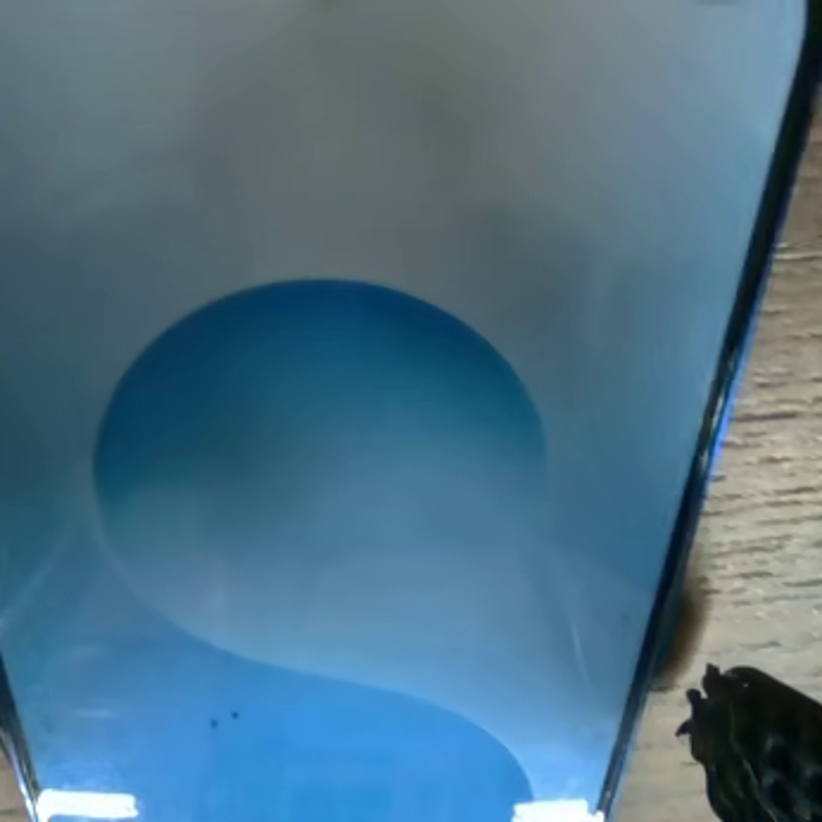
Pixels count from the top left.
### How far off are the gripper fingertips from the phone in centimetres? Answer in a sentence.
The phone is 5.6cm away.

